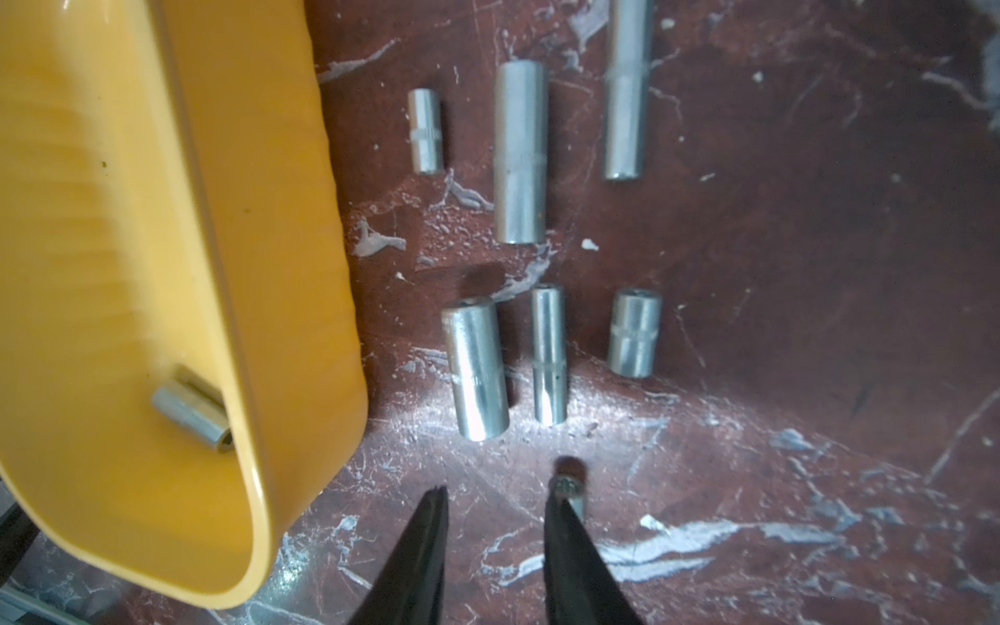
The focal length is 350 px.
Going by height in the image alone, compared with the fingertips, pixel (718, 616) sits lower.
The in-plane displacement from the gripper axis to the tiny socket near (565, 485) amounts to 28 mm right and 31 mm down.
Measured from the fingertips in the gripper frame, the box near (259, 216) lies 67 mm left, 65 mm up and 37 mm forward.
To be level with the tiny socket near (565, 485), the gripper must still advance 31 mm.
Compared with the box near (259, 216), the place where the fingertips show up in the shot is lower.
